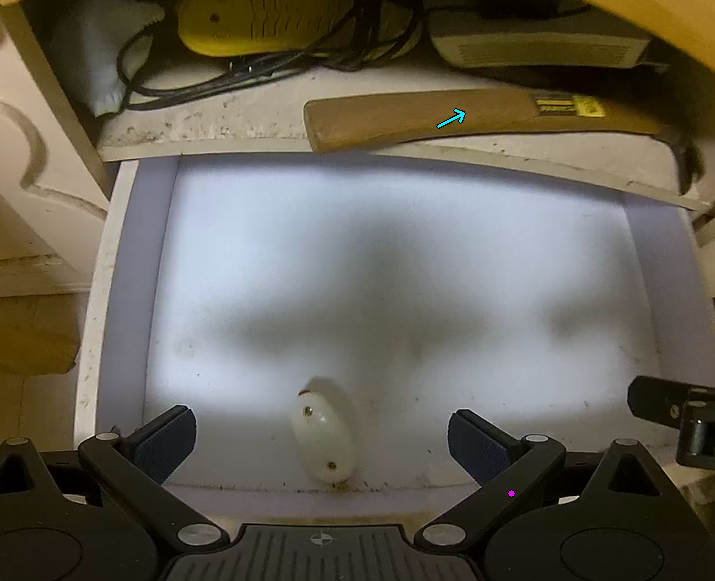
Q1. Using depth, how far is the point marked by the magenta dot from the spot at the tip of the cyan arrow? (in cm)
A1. 19.3 centimeters

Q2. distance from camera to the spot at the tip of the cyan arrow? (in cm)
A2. 20.7 centimeters

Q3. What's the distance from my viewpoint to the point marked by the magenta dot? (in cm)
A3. 7.2 centimeters

